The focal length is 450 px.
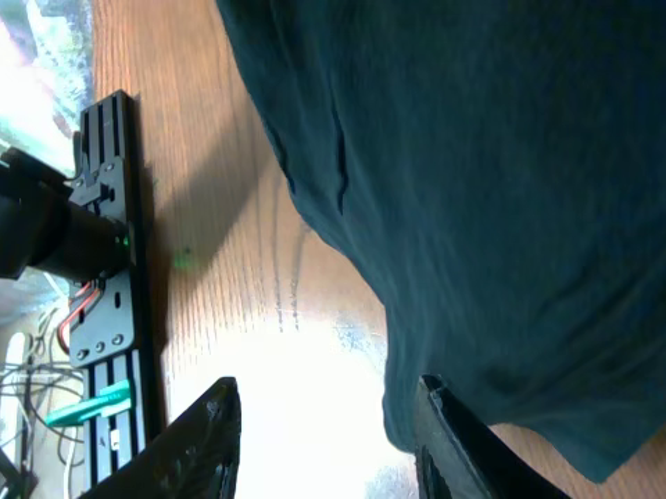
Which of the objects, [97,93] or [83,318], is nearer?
[83,318]

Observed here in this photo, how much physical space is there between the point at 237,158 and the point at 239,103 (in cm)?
6.6

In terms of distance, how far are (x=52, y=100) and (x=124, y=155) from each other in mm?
638

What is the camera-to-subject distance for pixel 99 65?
0.566m

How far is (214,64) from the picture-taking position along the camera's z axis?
0.485 m

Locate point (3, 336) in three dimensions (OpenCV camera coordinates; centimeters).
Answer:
(-107.2, 28.2, 143.5)

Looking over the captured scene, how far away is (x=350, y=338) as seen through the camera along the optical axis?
12.97 inches

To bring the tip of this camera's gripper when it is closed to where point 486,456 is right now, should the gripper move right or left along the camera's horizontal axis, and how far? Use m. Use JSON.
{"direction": "right", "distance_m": 0.024}

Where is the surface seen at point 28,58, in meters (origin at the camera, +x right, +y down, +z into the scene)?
(-0.578, -0.362, 0.835)

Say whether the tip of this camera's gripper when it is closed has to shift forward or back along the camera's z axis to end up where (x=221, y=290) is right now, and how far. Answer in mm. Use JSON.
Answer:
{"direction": "forward", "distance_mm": 287}

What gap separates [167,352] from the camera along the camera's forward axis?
0.379m

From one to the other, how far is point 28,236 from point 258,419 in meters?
0.213

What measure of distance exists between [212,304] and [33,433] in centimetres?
141.0

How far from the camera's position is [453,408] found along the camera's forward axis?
0.082m

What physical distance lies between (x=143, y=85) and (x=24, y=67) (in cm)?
52.3

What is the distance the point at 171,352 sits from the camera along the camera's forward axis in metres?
0.378

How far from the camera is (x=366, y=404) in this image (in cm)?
31.0

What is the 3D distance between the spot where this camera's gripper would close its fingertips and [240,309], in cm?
28.4

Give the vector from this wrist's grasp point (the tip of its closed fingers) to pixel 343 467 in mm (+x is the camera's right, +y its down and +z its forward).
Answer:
(9, 112, 206)

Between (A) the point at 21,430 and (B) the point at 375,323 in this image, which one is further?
(A) the point at 21,430

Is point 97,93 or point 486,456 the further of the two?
point 97,93

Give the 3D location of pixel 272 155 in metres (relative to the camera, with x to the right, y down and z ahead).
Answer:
(-0.056, -0.086, 0.413)

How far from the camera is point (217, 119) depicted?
455 millimetres

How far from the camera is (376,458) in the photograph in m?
0.295

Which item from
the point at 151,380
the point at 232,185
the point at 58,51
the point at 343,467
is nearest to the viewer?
the point at 343,467

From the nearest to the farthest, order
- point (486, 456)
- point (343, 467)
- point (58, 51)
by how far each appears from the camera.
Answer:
1. point (486, 456)
2. point (343, 467)
3. point (58, 51)

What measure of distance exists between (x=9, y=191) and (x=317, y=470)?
28.4cm
